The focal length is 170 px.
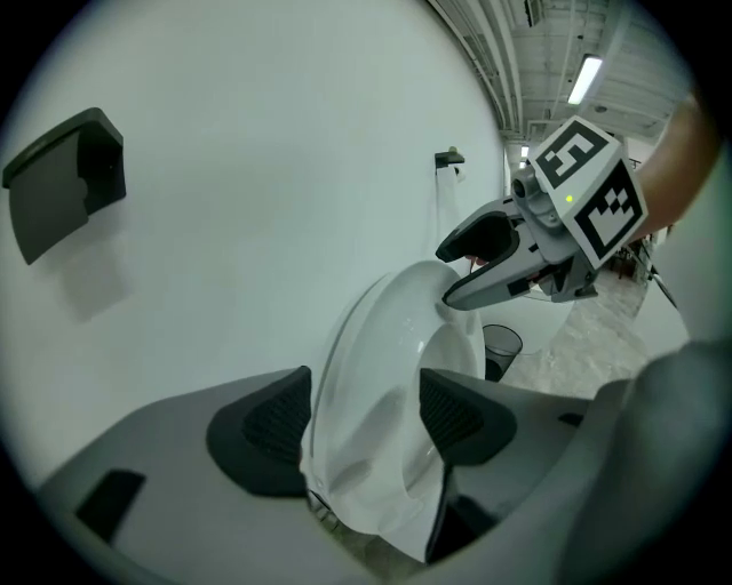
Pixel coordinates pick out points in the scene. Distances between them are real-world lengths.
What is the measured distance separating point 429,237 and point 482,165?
4.339 ft

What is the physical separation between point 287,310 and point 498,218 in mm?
389

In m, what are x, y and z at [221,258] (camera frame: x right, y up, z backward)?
(-0.242, 0.051, -0.238)

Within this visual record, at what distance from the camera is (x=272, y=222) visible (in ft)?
0.94

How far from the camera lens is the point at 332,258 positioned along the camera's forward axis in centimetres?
40.5

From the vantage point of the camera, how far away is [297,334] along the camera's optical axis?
385mm

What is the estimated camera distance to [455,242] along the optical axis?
0.18 metres

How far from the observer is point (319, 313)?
418 mm

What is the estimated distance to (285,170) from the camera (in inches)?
10.67

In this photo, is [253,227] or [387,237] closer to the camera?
[253,227]

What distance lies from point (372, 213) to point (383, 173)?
0.433 ft

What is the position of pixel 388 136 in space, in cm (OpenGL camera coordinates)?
(7.0, 46.3, -41.6)

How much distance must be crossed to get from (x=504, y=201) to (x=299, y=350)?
47.4cm

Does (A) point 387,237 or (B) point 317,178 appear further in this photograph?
(A) point 387,237

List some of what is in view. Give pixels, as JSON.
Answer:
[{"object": "seat", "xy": [389, 355]}]

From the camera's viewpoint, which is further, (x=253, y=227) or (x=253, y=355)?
(x=253, y=355)

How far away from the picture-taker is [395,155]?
1.502 ft

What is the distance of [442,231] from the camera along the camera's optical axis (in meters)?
0.79
